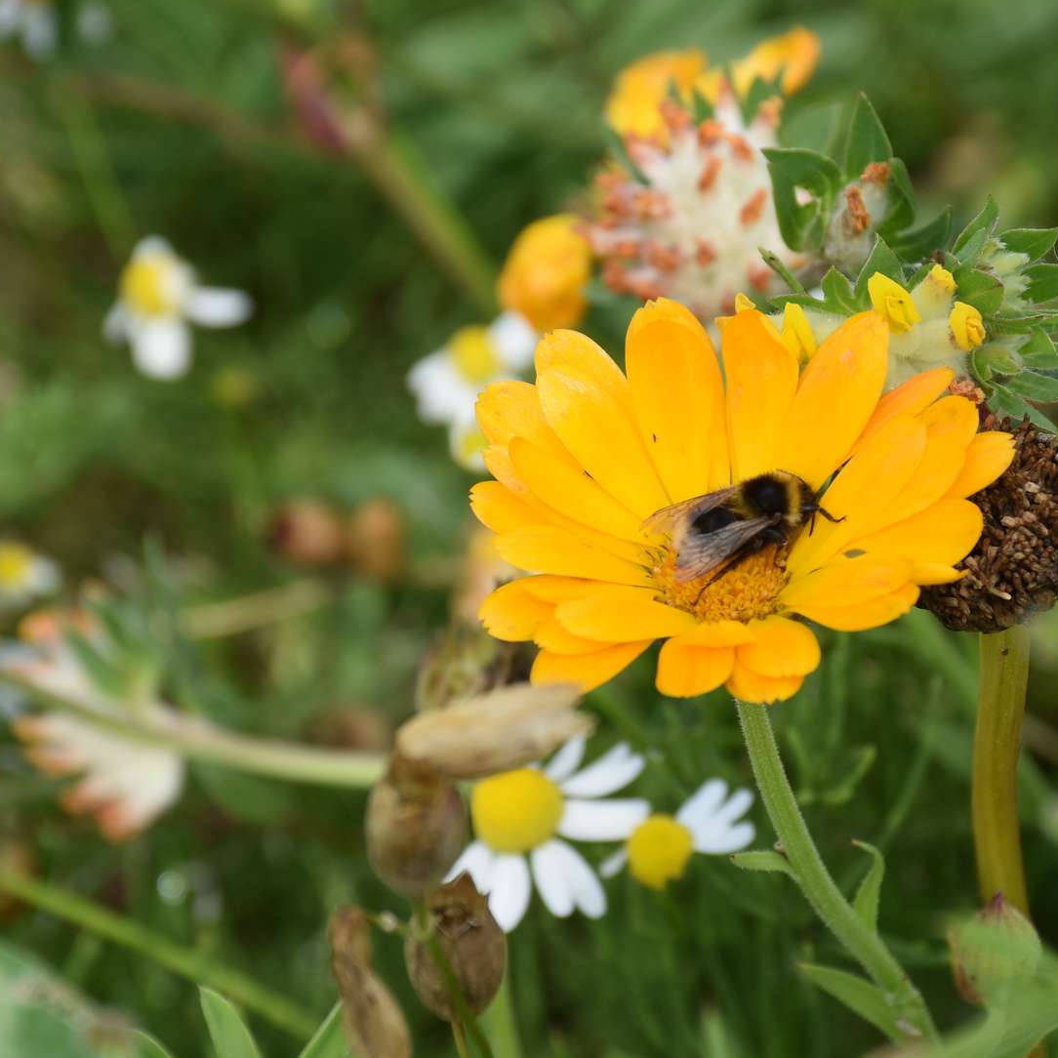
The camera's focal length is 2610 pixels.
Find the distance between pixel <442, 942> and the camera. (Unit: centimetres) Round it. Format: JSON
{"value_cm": 24}
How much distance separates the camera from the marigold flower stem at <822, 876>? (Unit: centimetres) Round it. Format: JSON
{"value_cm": 24}
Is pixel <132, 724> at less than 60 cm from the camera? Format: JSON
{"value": true}
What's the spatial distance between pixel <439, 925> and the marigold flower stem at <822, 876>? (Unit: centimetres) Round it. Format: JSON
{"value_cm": 4}
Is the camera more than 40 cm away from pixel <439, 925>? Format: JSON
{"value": false}
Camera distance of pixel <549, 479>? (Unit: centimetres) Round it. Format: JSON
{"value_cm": 25}
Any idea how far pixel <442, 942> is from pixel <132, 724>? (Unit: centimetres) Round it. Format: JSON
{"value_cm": 13}
